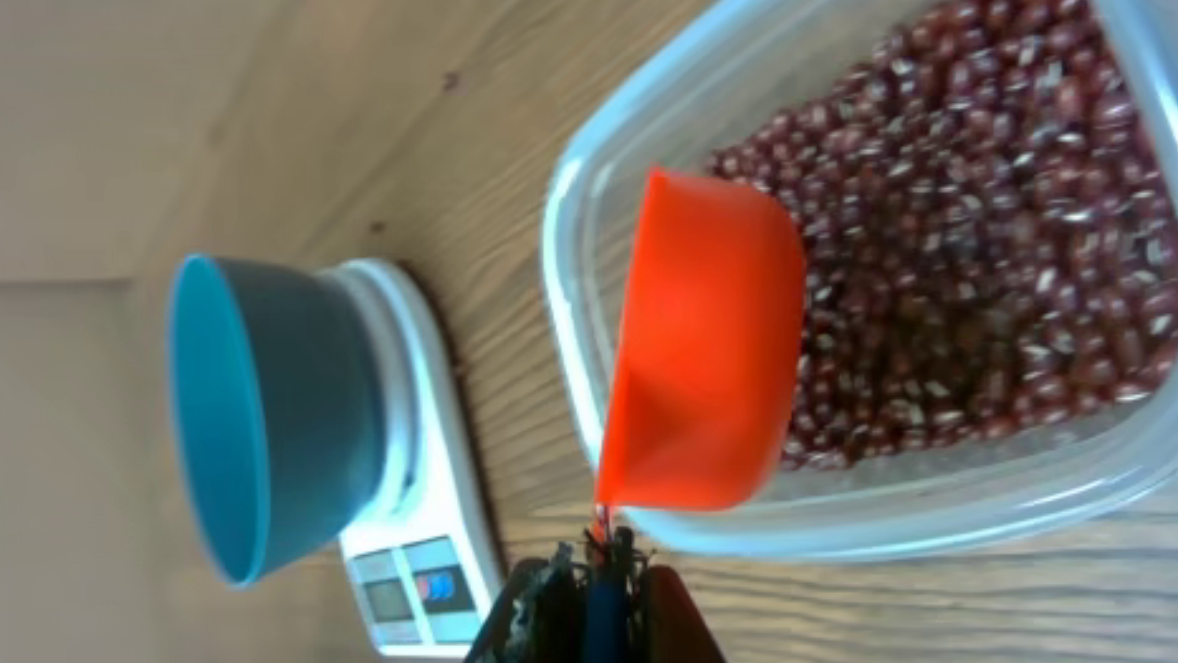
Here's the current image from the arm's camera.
Q: If you faced the camera, which of your ears, right or left, would be farther from the blue bowl @ [271, 385]?
A: right
B: left
A: B
Q: If you had to point to where the blue bowl @ [271, 385] is, would you point right or left of centre?
A: left
B: right
A: A
